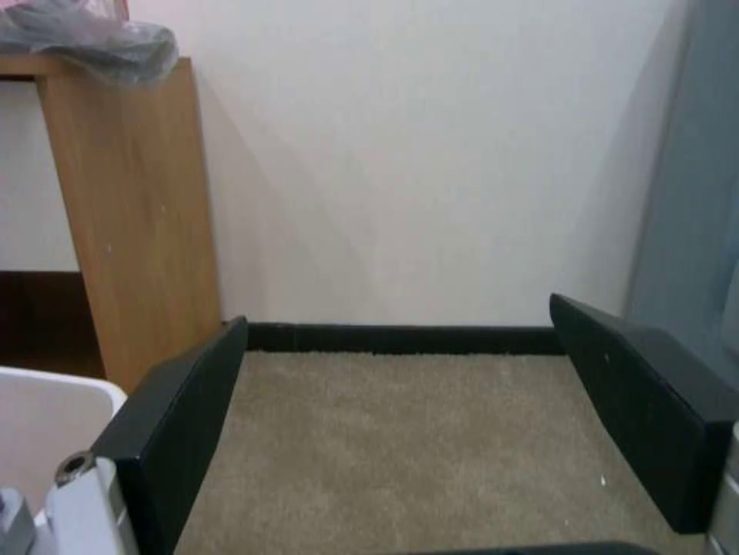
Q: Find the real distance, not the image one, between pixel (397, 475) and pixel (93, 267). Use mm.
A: 483 millimetres.
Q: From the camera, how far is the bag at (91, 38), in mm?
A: 372 millimetres.
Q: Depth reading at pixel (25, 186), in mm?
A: 387 millimetres.
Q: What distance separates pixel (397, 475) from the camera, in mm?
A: 618 millimetres.
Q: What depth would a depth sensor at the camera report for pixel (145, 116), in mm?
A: 507 millimetres.
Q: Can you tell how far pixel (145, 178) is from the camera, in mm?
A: 515 millimetres.
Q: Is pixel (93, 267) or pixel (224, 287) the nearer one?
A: Pixel (93, 267).
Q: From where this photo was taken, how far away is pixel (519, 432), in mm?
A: 680 millimetres.
